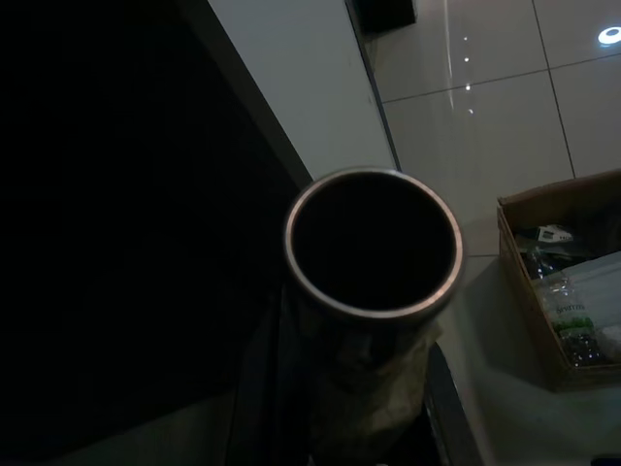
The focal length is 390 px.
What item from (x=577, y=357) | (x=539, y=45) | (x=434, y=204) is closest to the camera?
(x=434, y=204)

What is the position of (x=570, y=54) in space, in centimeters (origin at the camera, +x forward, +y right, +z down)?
(100.6, 68.2, -47.4)

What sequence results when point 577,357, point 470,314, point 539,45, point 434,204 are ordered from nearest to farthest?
point 434,204 < point 577,357 < point 470,314 < point 539,45

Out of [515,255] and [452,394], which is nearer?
[452,394]

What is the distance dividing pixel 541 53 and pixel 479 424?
37.75 inches

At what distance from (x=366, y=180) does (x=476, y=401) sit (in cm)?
78.0

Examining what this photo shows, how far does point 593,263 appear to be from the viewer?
25.41 inches

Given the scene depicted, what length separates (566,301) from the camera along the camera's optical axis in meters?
0.626

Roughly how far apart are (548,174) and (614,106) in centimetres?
23.1

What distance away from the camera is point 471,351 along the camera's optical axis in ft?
2.487

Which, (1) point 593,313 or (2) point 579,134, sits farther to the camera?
(2) point 579,134

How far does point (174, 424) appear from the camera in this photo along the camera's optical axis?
0.919 metres

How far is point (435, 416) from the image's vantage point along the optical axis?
0.066m

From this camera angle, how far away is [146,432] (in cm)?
93.9

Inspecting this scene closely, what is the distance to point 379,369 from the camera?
0.065 metres

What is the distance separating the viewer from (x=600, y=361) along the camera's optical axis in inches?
22.25

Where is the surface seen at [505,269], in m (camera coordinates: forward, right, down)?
(0.797, 0.402, 0.069)

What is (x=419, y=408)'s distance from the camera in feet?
0.213

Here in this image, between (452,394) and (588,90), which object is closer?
(452,394)

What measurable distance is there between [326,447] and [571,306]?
0.689 metres

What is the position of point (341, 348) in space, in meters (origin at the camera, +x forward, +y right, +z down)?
(0.063, 0.005, 0.018)

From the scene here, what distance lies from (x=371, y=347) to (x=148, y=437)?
106.1 centimetres

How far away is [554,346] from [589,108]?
64.3 cm
